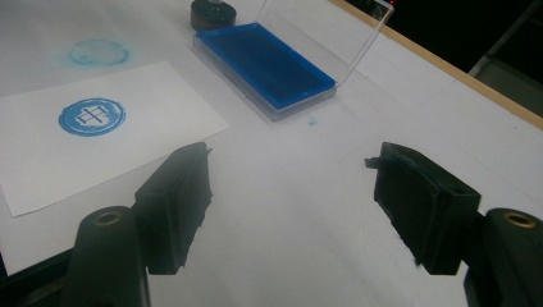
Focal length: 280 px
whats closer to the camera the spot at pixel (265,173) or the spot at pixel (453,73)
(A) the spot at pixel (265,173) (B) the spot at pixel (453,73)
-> A
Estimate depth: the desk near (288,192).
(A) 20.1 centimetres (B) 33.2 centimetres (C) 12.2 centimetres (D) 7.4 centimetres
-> A
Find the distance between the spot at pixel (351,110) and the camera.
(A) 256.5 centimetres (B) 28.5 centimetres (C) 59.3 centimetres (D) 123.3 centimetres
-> B
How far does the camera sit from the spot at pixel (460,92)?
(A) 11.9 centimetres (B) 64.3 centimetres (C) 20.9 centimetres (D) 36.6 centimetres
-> D
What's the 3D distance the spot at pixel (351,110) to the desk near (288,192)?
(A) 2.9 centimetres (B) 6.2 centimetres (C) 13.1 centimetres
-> C
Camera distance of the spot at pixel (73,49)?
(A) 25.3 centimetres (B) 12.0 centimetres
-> A
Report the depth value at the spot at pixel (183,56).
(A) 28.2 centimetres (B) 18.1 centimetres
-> A
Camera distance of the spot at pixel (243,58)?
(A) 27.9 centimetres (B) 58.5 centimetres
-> A
